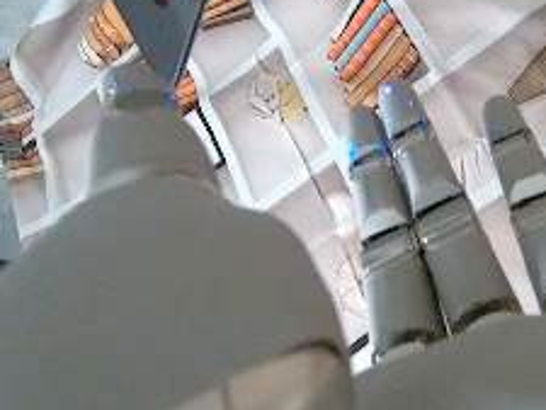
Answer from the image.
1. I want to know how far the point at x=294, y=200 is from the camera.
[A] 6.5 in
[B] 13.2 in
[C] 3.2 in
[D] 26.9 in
D
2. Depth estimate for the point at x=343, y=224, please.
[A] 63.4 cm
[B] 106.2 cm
A
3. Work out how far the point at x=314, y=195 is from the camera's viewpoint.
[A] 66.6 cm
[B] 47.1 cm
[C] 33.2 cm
A
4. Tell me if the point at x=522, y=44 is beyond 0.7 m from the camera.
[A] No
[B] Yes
A
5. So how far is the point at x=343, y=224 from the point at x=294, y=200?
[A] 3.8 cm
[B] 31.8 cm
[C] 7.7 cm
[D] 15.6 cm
C
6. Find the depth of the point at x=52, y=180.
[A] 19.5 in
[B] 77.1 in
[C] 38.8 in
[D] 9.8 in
C
